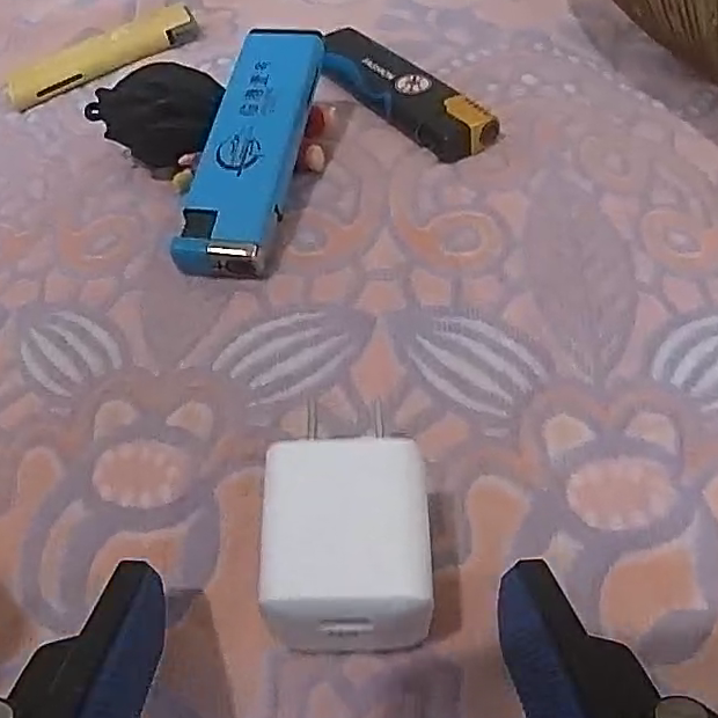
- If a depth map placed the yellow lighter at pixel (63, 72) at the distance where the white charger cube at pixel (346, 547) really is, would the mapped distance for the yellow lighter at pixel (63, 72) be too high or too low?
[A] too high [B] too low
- B
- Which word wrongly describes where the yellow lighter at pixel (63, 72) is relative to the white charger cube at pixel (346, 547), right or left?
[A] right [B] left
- A
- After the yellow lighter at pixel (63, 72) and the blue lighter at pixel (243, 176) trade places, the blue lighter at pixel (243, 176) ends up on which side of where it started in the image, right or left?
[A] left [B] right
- A
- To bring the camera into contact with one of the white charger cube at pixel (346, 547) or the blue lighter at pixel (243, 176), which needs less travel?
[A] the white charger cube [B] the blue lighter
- A
